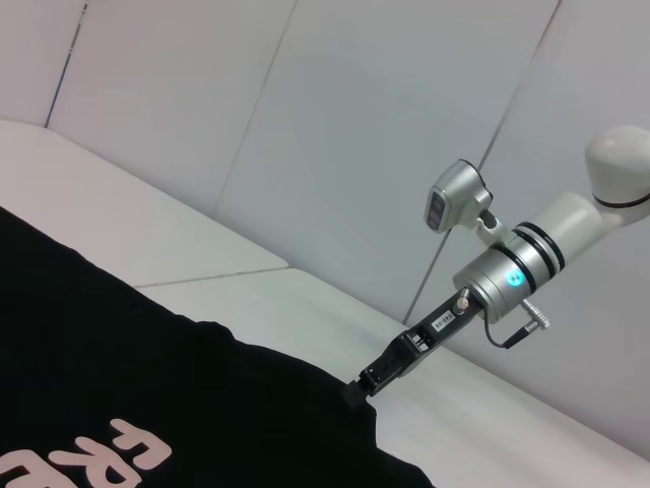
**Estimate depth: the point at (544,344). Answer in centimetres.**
79.9 centimetres or so.

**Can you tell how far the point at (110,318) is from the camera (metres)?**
Close to 0.507 metres.

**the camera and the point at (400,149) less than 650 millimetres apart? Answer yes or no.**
No.

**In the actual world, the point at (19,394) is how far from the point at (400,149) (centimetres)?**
I'd say 60.0 centimetres.

